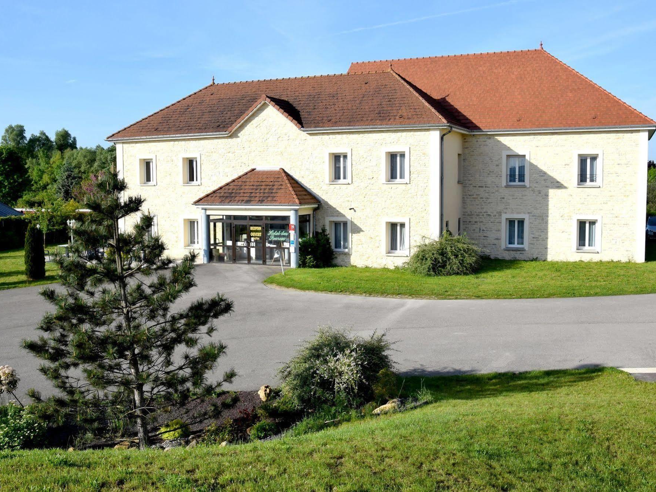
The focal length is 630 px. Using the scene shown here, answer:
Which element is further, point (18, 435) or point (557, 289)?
point (557, 289)

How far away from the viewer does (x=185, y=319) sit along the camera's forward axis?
28.7 ft

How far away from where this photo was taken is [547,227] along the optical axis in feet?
90.5

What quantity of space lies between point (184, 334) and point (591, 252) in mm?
22613

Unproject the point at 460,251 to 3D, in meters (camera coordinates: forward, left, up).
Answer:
(24.23, -5.11, -0.23)

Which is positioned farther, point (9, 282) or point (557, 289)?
point (9, 282)

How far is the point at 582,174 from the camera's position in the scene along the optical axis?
88.9 feet

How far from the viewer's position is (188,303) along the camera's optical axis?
800 inches

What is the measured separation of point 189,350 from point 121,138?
19.7m

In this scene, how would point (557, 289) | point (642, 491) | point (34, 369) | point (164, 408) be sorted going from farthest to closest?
1. point (557, 289)
2. point (34, 369)
3. point (164, 408)
4. point (642, 491)

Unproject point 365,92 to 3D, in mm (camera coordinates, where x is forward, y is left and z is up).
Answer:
(28041, -1684, 6891)

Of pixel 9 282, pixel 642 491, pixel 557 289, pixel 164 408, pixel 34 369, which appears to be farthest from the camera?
pixel 9 282

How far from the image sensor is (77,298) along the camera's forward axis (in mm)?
8291

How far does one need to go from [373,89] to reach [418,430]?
2230 centimetres

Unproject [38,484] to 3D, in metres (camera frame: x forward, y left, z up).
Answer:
(6.10, 2.84, -2.34)

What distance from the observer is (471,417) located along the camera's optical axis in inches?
326

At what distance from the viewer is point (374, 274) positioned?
2453cm

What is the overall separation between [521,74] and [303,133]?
34.9ft

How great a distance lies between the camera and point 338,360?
34.3 ft

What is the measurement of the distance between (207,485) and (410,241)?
2077cm

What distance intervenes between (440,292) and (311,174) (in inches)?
370

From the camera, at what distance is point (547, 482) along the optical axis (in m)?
6.33
